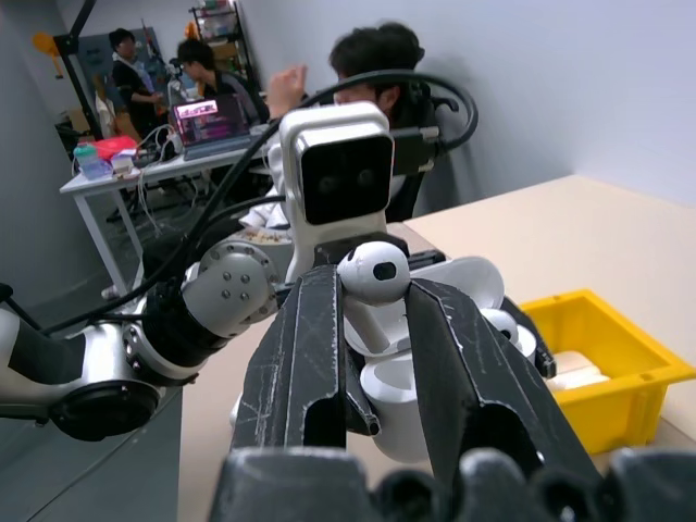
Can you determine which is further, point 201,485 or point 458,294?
point 201,485

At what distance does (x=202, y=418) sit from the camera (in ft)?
1.354

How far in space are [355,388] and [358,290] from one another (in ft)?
0.147

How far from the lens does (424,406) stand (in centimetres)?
8.2

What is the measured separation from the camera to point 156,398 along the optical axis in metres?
0.298

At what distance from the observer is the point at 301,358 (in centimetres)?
6.4

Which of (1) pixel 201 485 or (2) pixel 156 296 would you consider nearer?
(2) pixel 156 296

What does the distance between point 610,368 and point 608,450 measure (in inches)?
2.60

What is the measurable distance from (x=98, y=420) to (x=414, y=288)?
0.892 feet

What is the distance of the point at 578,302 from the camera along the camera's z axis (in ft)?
1.193

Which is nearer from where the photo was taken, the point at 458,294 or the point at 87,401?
the point at 458,294

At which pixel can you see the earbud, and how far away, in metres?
[372, 274], 0.097 metres

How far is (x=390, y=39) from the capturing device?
0.935 meters

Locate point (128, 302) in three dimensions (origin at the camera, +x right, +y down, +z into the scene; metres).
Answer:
(-0.144, 0.029, 0.288)

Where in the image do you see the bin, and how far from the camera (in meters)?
(592, 358), 0.361 meters

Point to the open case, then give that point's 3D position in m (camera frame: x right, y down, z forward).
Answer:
(396,405), at (0.016, 0.043, 0.127)

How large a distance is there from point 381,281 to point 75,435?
281mm

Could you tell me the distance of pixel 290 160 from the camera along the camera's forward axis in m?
0.187

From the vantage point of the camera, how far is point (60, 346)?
27.9 cm

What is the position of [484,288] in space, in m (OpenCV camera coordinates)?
(0.045, 0.009, 0.138)
